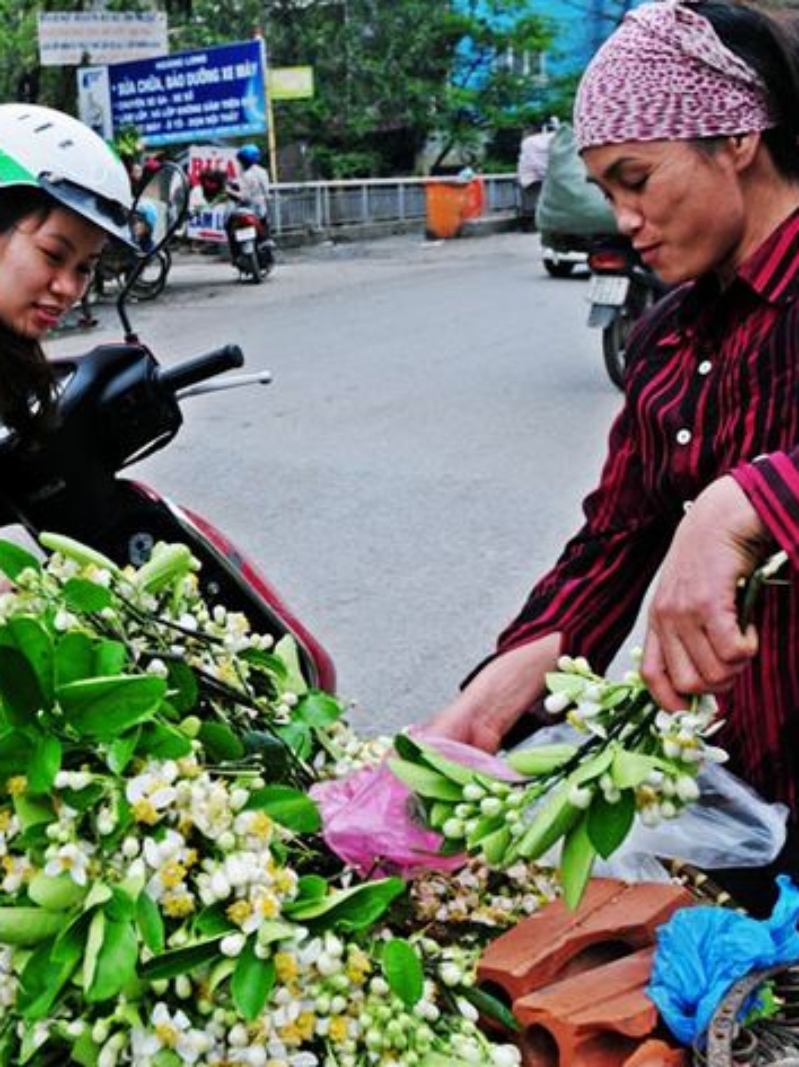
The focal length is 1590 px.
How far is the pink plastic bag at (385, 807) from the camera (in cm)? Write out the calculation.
Endpoints: (312, 794), (513, 776)
Real size ≈ 20.1 cm
Size in pixels = sqrt((513 - 312)^2 + (794 - 776)^2) = 202 px
Depth = focal length * real size / size in pixels = 1590 * 20.1 / 202 = 158.2 cm
